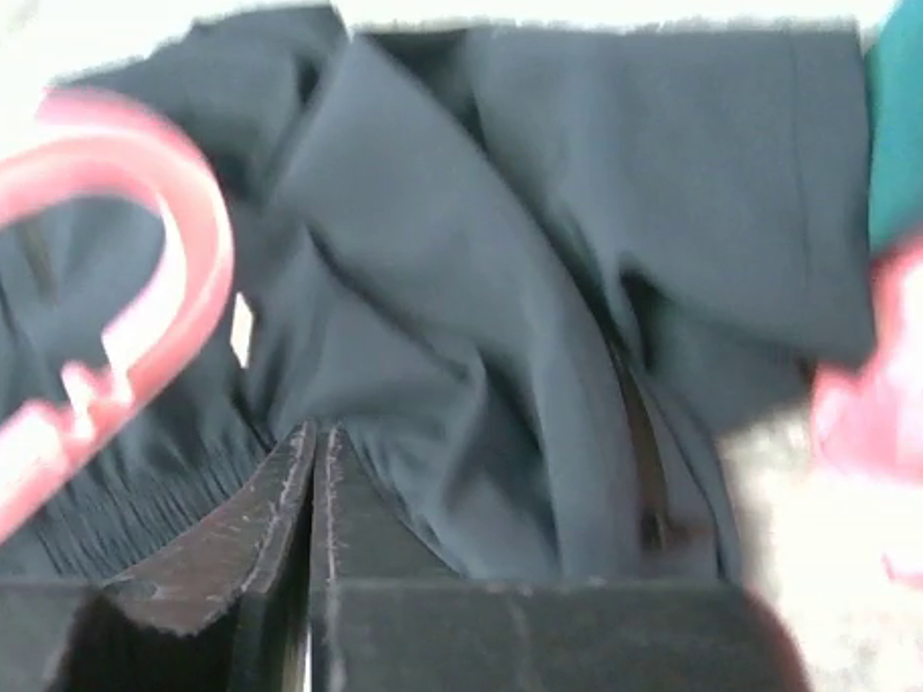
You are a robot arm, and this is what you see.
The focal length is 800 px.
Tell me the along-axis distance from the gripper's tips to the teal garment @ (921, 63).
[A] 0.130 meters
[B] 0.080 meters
[A] 0.130 meters
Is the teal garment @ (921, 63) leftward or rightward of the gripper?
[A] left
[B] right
[B] right
